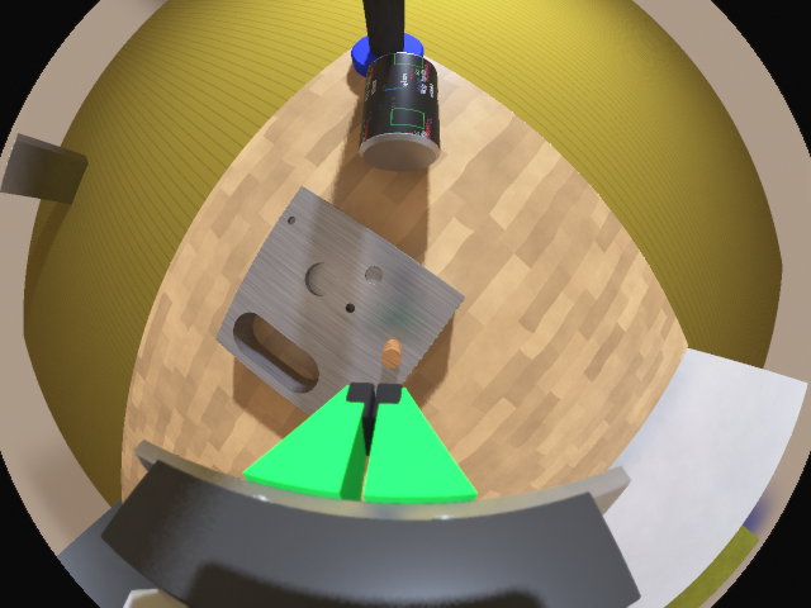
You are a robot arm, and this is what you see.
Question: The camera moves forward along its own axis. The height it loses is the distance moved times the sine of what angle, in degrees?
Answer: 85°

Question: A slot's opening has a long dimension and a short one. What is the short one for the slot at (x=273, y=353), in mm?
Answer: 45 mm

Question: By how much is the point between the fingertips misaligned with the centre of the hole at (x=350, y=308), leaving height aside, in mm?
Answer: 40 mm

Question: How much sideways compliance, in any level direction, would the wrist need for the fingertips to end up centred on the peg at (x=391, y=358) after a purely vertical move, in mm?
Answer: 15 mm

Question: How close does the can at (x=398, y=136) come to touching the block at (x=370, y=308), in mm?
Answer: 52 mm

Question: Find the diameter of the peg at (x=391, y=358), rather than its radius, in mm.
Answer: 15 mm

